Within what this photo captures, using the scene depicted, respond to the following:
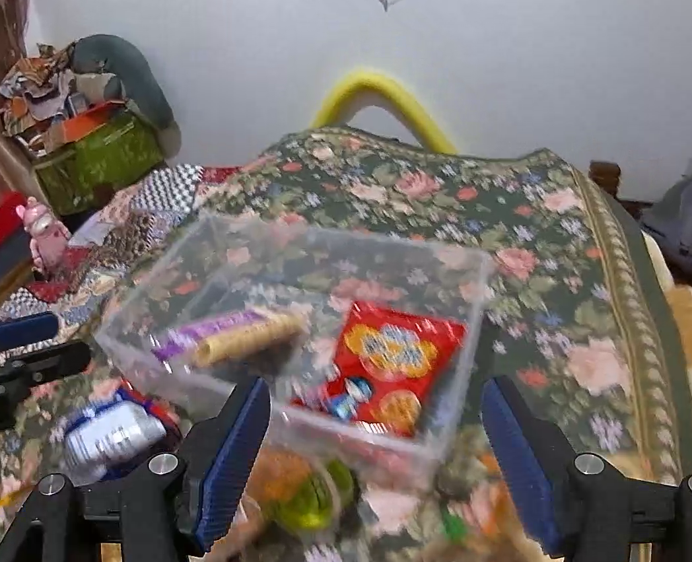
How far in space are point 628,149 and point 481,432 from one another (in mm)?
1424

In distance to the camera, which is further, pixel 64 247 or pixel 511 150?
pixel 511 150

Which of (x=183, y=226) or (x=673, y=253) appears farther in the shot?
(x=673, y=253)

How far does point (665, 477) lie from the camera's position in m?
0.18

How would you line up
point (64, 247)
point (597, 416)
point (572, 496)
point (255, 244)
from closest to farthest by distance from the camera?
point (572, 496) → point (597, 416) → point (255, 244) → point (64, 247)

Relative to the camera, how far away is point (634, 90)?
3.329ft

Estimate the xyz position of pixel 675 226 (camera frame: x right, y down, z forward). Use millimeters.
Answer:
(1014, -175, 952)

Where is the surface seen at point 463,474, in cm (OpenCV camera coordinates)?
(7.2, 12.2, 23.0)

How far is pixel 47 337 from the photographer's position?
0.22 meters

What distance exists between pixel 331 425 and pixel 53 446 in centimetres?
27.5

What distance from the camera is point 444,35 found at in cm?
113.1

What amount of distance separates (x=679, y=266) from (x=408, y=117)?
1.05m

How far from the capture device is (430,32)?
1.14 meters

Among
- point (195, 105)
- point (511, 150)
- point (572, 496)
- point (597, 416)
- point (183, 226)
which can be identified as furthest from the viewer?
point (195, 105)

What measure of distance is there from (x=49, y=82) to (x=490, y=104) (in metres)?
1.87

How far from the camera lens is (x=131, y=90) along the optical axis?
138.8 cm

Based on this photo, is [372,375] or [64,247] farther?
[64,247]

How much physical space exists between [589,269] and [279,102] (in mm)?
1368

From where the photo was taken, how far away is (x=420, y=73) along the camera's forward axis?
1.24 m

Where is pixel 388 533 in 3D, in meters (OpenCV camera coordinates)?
(0.023, 0.148, 0.206)

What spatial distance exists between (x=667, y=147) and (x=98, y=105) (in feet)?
7.23

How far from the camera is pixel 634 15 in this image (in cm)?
84.8

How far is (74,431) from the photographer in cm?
22.1
